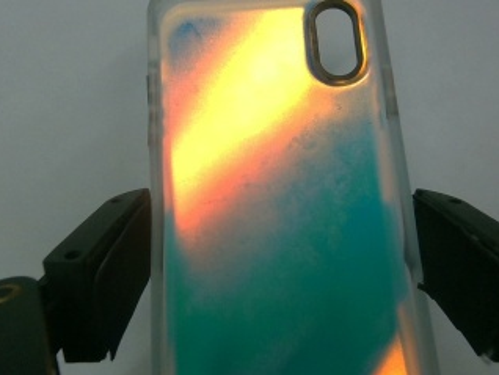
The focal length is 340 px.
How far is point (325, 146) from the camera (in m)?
0.088
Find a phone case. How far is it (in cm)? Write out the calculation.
Location: (280, 204)
Edges: (151, 190), (408, 186)
Apparent size = √((408 − 151)² + (190 − 186)²) = 257 px
True size ≈ 6.6 cm
Distance = focal length × true size / apparent size = 340 × 6.6 / 257 = 8.7 cm
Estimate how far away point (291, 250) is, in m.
0.084
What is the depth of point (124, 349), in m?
0.119
